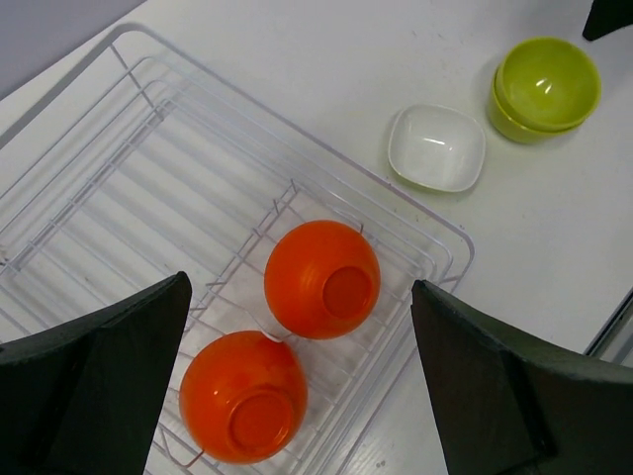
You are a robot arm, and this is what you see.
To align with the gripper, the rack @ <148, 188> must be shifted in the image frame to the right.
In this photo, the way the rack @ <148, 188> must go, left or right, to reach the white bowl @ <436, 147> is right.
